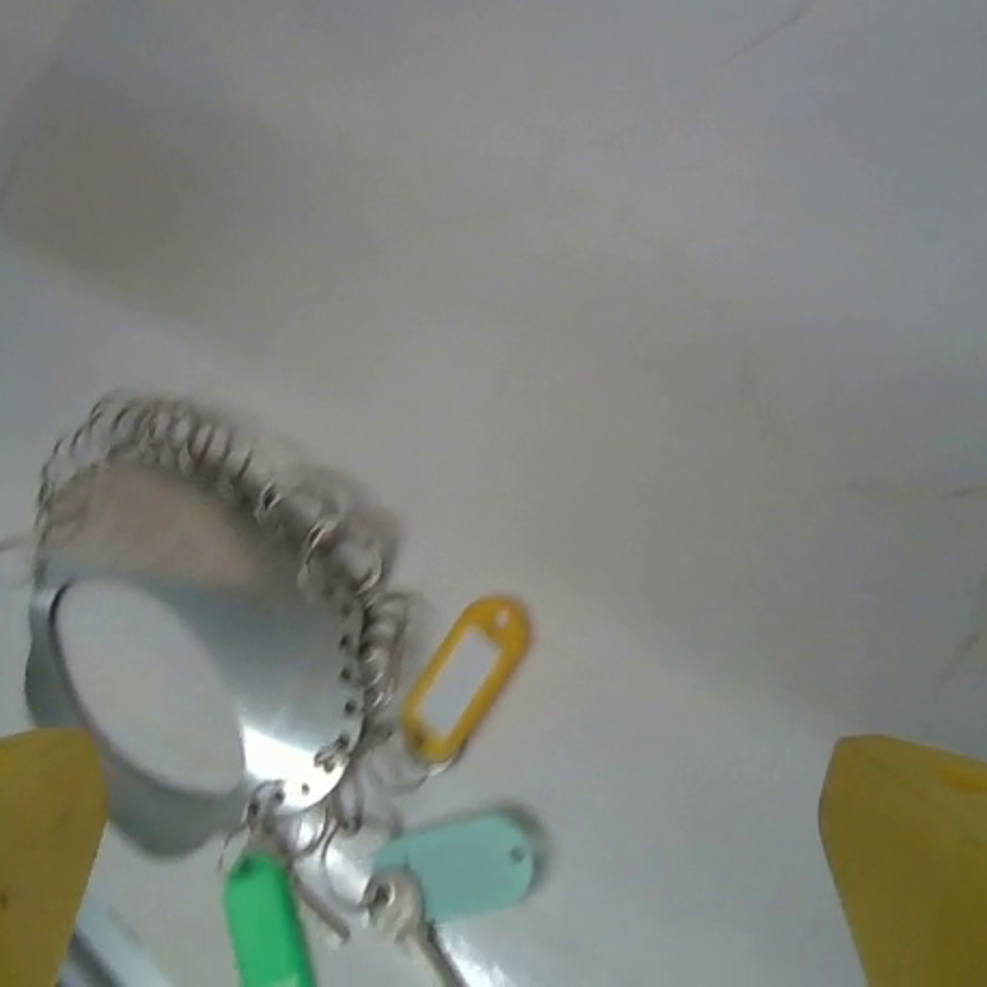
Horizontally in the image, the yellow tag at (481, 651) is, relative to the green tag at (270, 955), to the right.
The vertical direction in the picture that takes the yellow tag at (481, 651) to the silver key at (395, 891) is down.
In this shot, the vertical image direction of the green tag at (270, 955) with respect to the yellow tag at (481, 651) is down.
